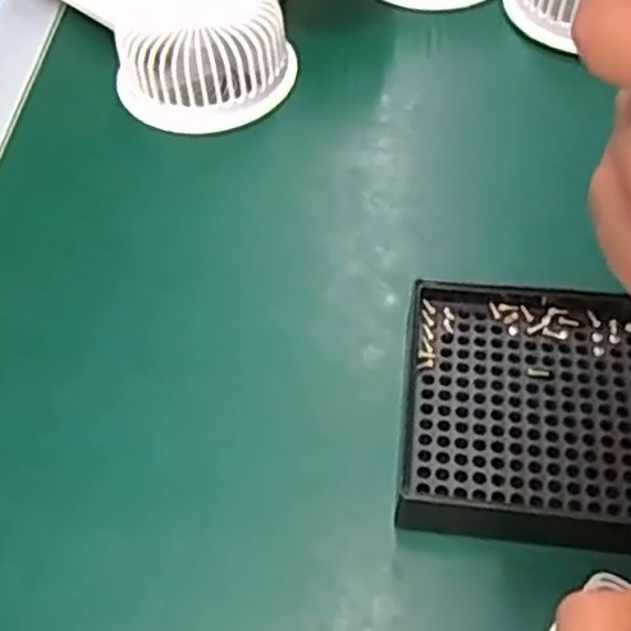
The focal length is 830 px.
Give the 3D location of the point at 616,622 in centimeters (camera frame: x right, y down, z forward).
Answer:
(6.7, 6.8, 18.9)

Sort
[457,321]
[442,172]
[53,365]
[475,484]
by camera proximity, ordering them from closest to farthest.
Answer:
[475,484], [457,321], [442,172], [53,365]

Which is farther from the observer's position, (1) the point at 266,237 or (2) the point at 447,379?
(1) the point at 266,237

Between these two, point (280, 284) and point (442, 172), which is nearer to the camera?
point (442, 172)

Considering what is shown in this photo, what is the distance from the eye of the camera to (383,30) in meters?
0.45

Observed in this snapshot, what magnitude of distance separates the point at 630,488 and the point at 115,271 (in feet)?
0.96

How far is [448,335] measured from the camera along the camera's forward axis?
31.1cm

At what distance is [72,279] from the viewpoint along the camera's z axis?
0.45m

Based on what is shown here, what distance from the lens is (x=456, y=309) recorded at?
1.041 ft

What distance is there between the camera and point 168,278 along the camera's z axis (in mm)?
463

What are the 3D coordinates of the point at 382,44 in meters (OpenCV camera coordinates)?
(0.036, -0.146, 0.445)

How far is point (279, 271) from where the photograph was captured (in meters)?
0.47

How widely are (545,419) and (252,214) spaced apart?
0.735 ft

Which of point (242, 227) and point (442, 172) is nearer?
point (442, 172)

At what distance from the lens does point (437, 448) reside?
0.935ft

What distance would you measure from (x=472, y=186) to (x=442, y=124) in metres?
0.04

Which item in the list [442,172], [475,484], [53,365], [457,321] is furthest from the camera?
[53,365]

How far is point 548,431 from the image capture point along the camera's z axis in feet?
0.94

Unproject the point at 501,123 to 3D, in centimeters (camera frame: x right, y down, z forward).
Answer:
(9.0, -9.3, 40.2)

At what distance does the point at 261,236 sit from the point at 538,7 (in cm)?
18.7

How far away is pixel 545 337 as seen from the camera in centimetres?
30.9

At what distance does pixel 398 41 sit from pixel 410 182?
10.9cm
